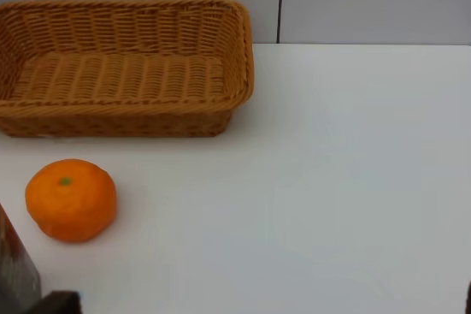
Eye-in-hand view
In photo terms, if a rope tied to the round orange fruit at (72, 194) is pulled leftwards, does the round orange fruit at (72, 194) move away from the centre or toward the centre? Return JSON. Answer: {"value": "away from the centre"}
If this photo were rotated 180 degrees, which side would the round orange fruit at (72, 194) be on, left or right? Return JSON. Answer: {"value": "right"}
